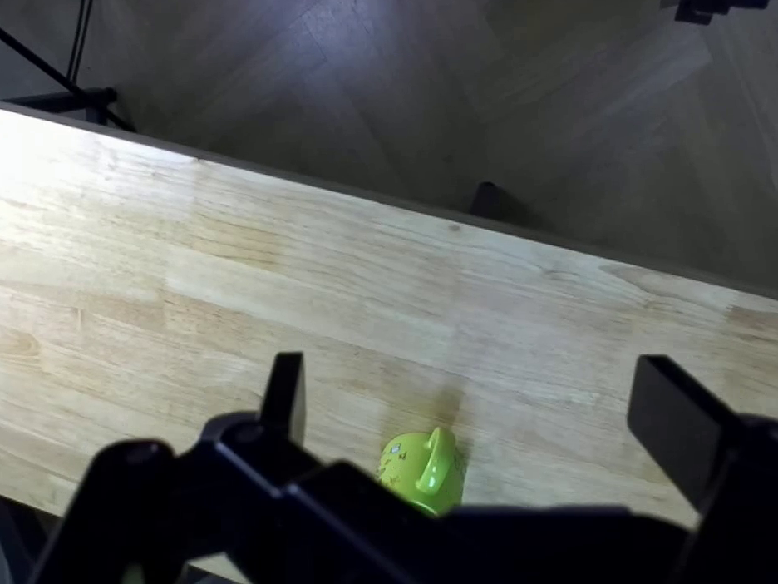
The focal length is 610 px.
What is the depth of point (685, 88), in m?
1.255
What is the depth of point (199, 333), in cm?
61.1
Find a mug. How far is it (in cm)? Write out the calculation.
Pixel: (422, 468)
Opposite edges: (389, 442), (462, 486)
Size in pixels = sqrt((462 - 389)**2 + (486 - 442)**2) = 85 px
Actual size ~ 7.8 cm
Depth = focal length * actual size / size in pixels = 610 * 7.8 / 85 = 56.0 cm
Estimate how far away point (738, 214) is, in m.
1.311
